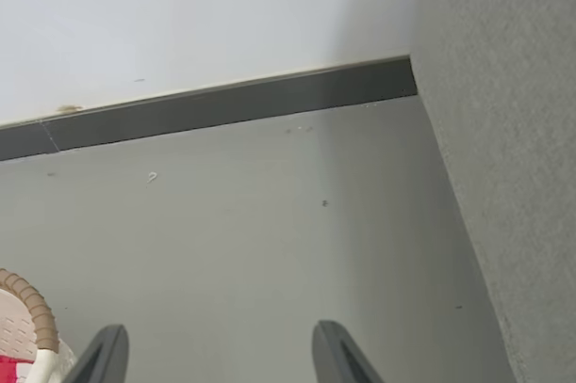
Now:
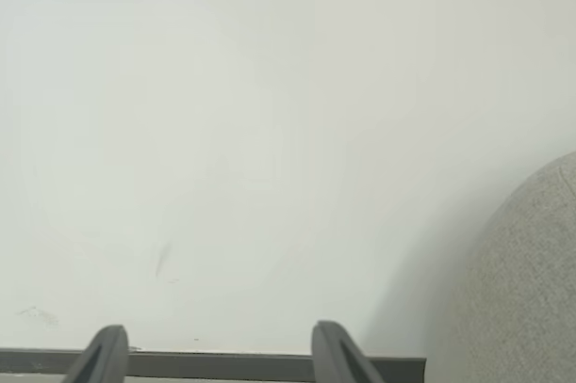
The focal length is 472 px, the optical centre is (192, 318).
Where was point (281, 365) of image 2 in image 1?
[247, 96]
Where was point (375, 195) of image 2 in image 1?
out of view
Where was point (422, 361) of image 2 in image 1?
[407, 61]
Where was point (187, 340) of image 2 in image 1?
[130, 82]
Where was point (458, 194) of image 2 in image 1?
out of view
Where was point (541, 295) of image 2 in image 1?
out of view
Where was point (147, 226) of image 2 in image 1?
out of view
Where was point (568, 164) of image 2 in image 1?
out of view
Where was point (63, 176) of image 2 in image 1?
out of view
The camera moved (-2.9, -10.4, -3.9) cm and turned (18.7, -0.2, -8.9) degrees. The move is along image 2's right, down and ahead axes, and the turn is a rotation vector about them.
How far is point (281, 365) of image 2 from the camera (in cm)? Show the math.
Match in image 1: (247, 96)
Lens distortion: small
Without the rotation = (247, 96) rotated by (-18.7, 0.2, 8.9) degrees = (263, 274)
Shift in y = 274 - 365 = -91 px
Pixels from centre = 274 - 318 = -44 px
Depth = (focal length * move down - pixels from centre * move ahead) / shift = (472 * (-10.4) - (-44) * (-3.9)) / (-91) = (-4908.8 - 171.6) / (-91) = -5080.4 / (-91) = 55.8 cm
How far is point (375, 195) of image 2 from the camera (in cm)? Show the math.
Match in image 1: out of view, so can't triangulate
Depth by eye: about 38.6 cm
